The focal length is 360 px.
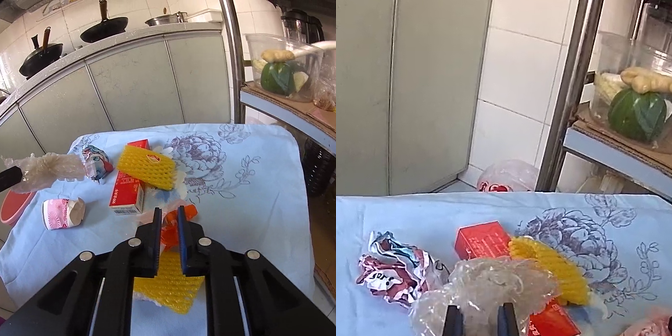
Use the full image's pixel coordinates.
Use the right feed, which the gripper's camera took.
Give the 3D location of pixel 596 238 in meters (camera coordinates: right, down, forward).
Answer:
(0.102, 0.075, 0.379)

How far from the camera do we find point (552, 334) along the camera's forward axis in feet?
0.775

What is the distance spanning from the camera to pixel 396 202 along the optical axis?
1.157 ft

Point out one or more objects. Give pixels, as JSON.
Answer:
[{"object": "crumpled clear plastic wrap", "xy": [484, 291]}]

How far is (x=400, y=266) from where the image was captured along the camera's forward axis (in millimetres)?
246

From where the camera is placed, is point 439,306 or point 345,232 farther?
point 345,232

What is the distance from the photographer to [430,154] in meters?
1.104

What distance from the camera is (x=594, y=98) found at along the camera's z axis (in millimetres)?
602

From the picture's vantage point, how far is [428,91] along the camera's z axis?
980mm

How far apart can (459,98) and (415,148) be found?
8.51 inches

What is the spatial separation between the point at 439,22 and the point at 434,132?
33.9 centimetres

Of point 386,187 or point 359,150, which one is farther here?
point 386,187

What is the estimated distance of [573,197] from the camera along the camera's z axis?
0.418 m

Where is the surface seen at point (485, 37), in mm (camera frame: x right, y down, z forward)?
(-53, -419, 1094)

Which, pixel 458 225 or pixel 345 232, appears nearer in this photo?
pixel 345 232

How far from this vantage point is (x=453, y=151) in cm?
120.3

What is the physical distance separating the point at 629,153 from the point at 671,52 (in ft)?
0.981

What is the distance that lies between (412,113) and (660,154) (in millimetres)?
664
